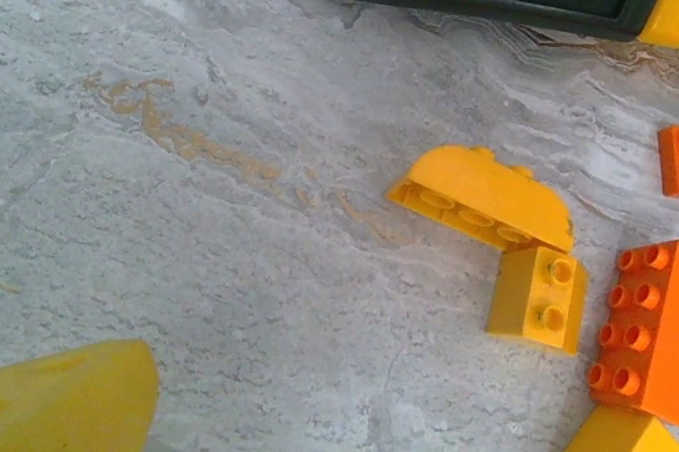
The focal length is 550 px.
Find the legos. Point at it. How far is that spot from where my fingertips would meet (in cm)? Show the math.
Where the fingertips would meet: at (426, 371), depth ≈ 9.3 cm
Legos: at (653, 329), depth ≈ 19.3 cm
Ahead = object depth − fingertip depth = 19.3 − 9.3 = 10.0 cm
Right of the fingertips ≈ 8.2 cm
Down from the fingertips ≈ 2.3 cm
Straight-line distance = √(ahead² + right² + down²) = √(10.0² + 8.2² + 2.3²) = 13.1 cm
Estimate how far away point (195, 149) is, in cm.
18.8
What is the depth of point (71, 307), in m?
0.165
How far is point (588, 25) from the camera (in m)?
0.218
